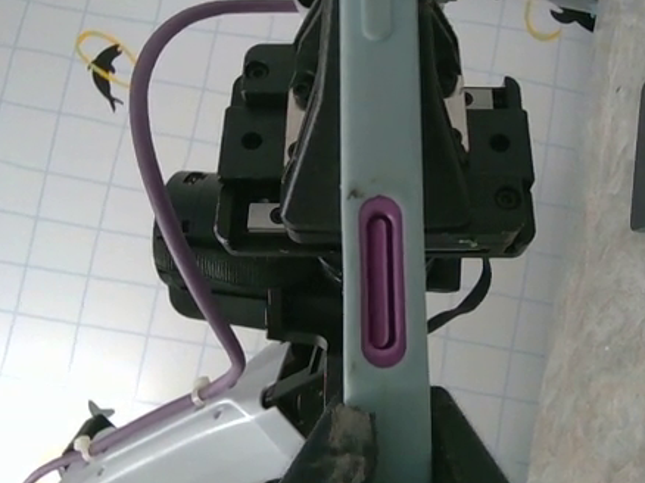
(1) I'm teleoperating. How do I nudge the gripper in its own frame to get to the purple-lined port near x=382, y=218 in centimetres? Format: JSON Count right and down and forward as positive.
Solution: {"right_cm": -0.2, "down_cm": -3.8, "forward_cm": -0.3}
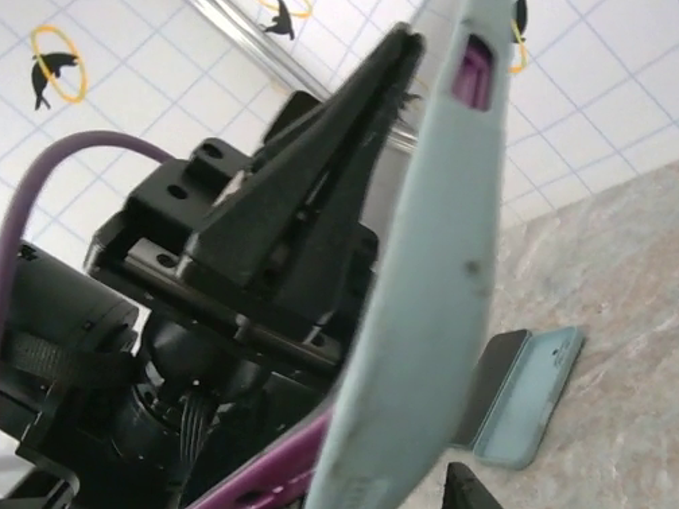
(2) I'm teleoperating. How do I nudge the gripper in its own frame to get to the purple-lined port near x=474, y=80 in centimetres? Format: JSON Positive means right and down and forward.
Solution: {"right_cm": 1.2, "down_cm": -6.8, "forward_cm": 0.6}
